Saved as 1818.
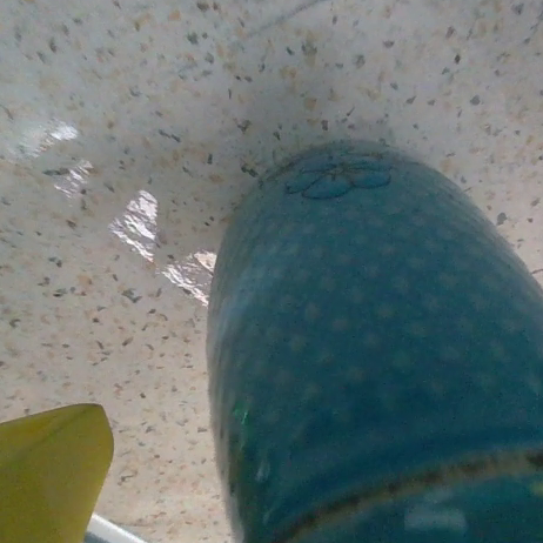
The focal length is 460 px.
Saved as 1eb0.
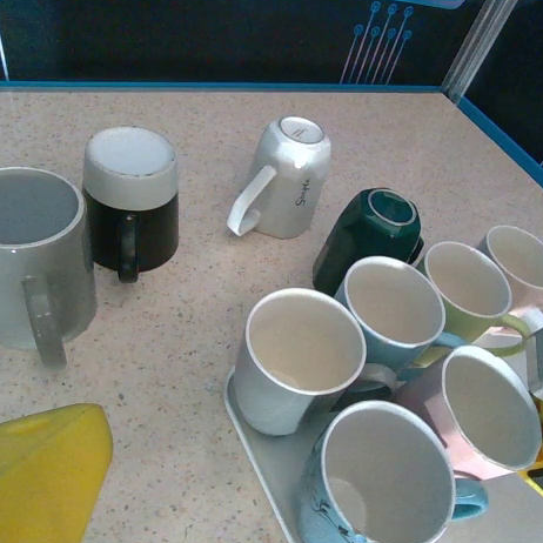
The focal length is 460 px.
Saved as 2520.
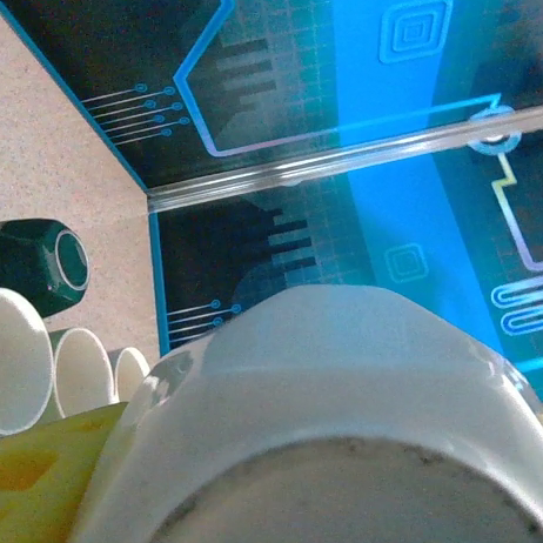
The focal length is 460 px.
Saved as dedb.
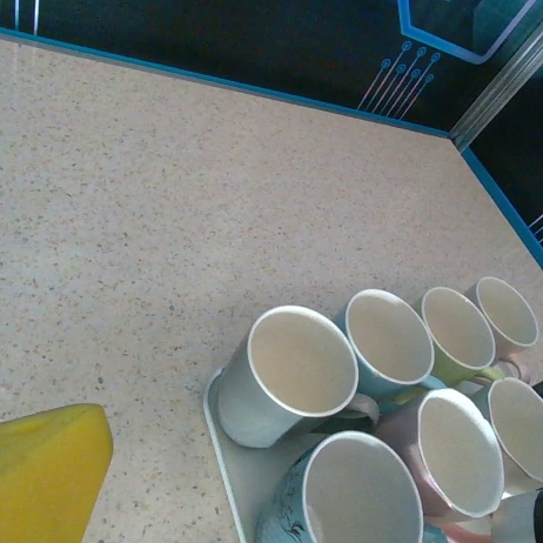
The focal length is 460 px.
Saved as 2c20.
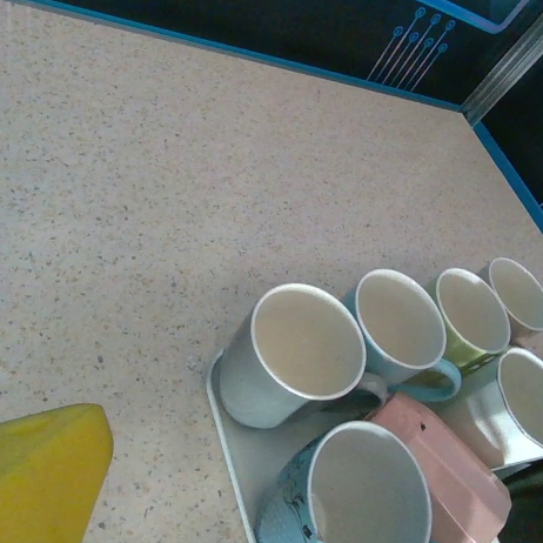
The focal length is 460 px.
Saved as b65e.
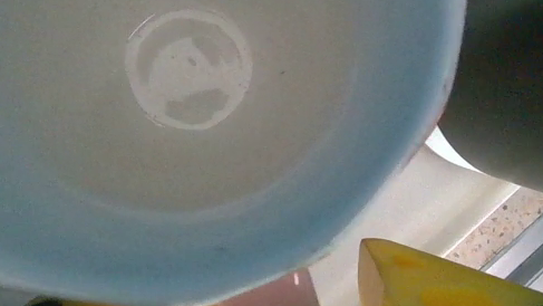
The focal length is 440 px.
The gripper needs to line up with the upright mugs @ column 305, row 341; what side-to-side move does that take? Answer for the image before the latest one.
Left by 2.1 cm
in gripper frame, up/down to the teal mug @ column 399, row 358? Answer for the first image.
Up by 3.5 cm
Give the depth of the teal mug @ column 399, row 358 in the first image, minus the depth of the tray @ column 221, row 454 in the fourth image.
-27.8 cm
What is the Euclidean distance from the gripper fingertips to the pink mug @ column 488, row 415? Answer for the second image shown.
About 26.6 cm
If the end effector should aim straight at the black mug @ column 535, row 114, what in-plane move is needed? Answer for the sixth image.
Right by 5.2 cm, up by 2.8 cm
